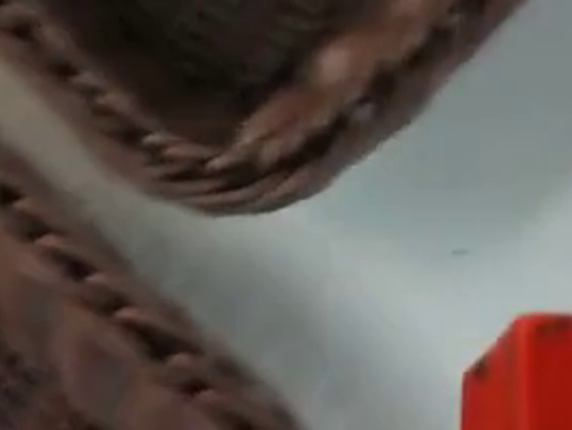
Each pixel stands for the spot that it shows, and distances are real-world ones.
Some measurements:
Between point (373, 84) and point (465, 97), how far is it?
Approx. 3.0 in.
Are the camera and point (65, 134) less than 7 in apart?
No.
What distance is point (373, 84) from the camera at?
Approx. 11.1 in.
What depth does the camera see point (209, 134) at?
Approx. 11.6 in.
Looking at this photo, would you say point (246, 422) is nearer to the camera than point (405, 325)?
Yes.
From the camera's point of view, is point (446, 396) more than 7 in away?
Yes.
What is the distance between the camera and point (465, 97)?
Approx. 13.8 in.
